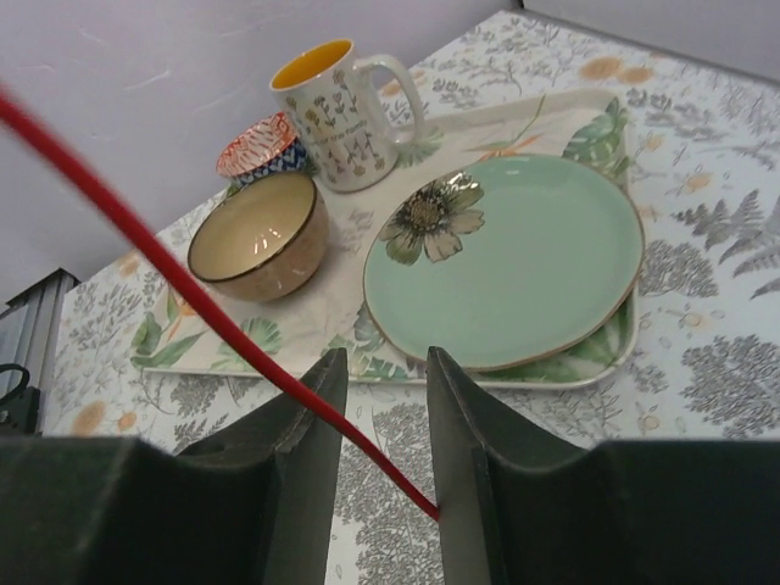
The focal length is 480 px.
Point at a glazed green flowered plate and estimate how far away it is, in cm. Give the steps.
Location: (507, 258)
Opposite edges: (371, 315), (635, 210)
Span in the image = √((635 - 371)² + (315 - 210)²) = 284 px
Physical span ≈ 19.4 cm
Distance = focal length · physical span / span in the image = 480 · 19.4 / 284 = 32.8 cm
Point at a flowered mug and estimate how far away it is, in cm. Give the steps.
Location: (323, 90)
Opposite edges: (319, 45), (390, 169)
Span in the image = √((390 - 319)² + (169 - 45)²) = 143 px
Physical span ≈ 13.5 cm
Distance = focal length · physical span / span in the image = 480 · 13.5 / 143 = 45.3 cm
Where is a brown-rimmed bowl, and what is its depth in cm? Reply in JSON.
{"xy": [258, 246], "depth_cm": 45.2}
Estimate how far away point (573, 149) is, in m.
0.41
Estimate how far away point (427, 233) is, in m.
0.40
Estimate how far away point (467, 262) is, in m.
0.36
